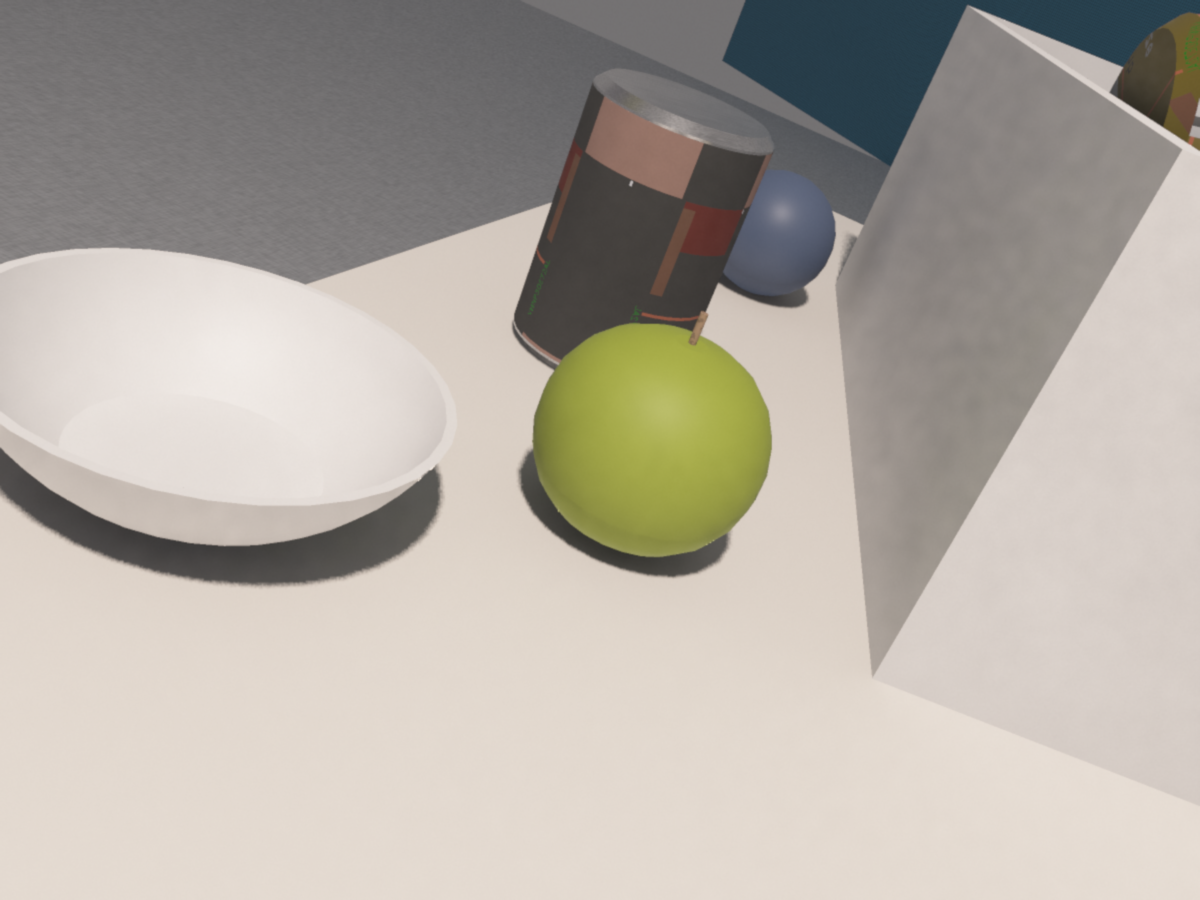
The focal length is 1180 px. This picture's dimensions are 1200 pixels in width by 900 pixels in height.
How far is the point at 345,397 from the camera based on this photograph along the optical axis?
14.18 inches

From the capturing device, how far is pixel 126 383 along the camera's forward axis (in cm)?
34.4

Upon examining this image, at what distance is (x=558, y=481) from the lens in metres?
0.346

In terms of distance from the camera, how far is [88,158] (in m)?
2.091

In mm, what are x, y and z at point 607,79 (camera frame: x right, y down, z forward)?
(3, -138, 437)

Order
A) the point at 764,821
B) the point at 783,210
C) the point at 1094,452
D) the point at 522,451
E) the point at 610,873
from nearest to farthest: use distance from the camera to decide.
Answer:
the point at 610,873
the point at 764,821
the point at 1094,452
the point at 522,451
the point at 783,210

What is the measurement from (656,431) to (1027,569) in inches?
4.43

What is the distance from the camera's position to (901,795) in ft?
1.029

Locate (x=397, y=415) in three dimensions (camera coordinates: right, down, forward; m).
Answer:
(-0.060, -0.010, 0.349)

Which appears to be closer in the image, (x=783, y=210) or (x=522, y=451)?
(x=522, y=451)

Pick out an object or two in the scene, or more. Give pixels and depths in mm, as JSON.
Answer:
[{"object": "can", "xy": [640, 212], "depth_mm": 432}, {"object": "bowl", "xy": [209, 396], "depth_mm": 357}]

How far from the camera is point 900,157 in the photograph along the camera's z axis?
66.1 centimetres

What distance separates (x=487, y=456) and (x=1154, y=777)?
0.230 m

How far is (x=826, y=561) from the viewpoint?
41.1cm

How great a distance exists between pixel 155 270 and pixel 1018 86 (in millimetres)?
327

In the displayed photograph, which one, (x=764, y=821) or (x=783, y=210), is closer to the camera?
(x=764, y=821)

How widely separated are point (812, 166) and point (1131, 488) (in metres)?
4.146

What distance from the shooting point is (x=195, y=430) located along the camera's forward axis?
33.9cm
